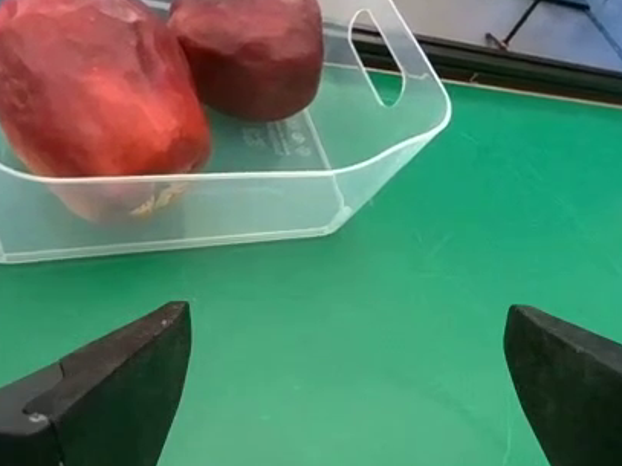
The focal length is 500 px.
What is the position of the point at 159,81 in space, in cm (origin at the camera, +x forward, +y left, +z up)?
(17.2, 5.3, 5.3)

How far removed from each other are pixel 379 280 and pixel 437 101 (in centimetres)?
8.9

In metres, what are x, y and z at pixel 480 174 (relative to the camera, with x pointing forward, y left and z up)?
(0.323, -0.108, 0.037)

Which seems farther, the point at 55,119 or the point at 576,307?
the point at 576,307

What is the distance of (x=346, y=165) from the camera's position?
0.27 meters

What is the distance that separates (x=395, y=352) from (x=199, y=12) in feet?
0.58

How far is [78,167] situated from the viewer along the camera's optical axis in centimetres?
16.5

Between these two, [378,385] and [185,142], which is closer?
[185,142]

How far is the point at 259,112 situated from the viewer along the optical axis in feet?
0.81

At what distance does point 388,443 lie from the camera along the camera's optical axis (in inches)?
8.01

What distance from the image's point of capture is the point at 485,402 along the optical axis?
0.23 meters

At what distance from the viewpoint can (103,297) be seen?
0.632 ft

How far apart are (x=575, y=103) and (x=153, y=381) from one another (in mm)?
436

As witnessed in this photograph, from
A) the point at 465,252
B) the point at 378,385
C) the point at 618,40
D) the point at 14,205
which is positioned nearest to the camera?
the point at 14,205

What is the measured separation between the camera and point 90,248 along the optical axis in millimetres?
194

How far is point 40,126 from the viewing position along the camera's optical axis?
162 millimetres

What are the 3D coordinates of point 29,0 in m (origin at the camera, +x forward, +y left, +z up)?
(0.162, 0.095, 0.078)

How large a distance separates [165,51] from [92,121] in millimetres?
40

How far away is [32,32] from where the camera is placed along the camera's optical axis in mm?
159

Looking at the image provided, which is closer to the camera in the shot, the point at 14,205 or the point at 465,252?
the point at 14,205

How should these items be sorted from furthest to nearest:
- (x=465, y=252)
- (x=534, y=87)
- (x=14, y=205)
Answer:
(x=534, y=87) → (x=465, y=252) → (x=14, y=205)

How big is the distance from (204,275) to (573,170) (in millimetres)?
288

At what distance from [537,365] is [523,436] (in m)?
0.17
